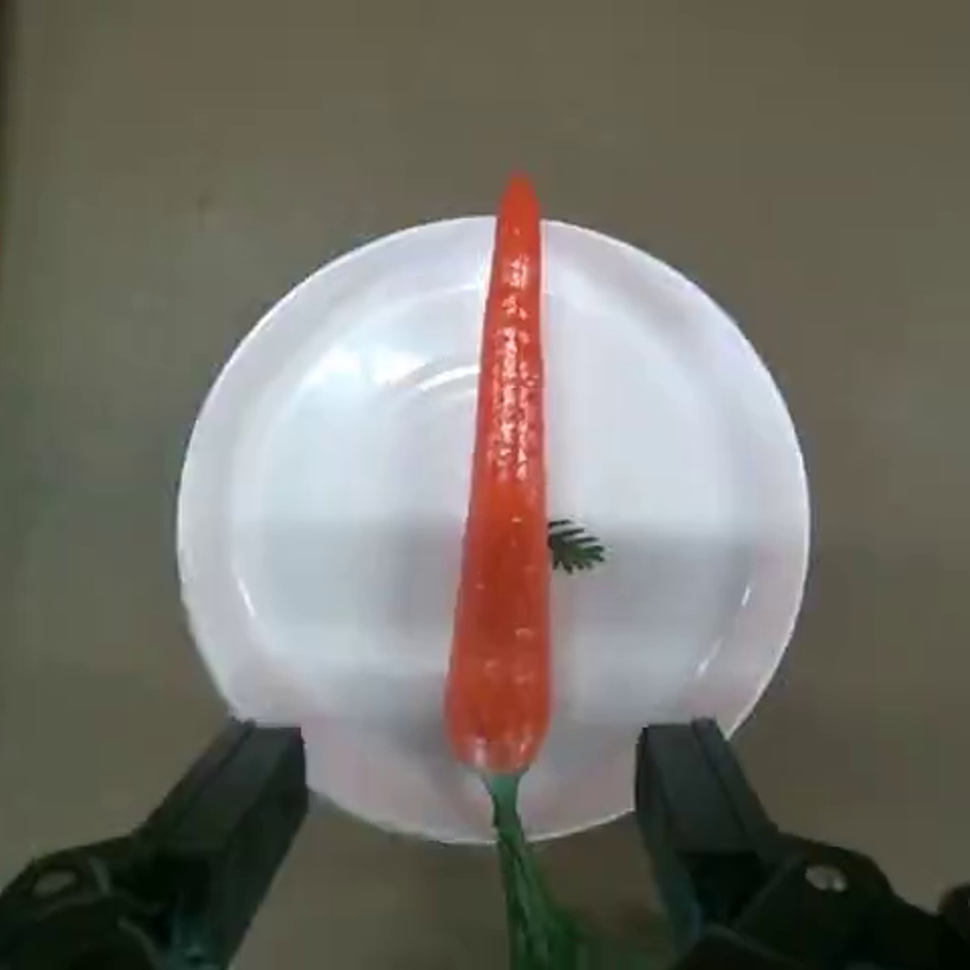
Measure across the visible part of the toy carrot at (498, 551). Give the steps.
Actual size ≈ 15.7 cm
Endpoints: (498, 219), (498, 774)
Size in pixels = 774 - 219 = 555 px
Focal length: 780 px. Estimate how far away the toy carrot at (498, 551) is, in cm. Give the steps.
Distance = focal length * actual size / size in pixels = 780 * 15.7 / 555 = 22.1 cm
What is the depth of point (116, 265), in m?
0.233
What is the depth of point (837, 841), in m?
0.253
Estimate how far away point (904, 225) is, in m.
0.246
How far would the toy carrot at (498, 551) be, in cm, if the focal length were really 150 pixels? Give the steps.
Distance = focal length * actual size / size in pixels = 150 * 15.7 / 555 = 4.2 cm
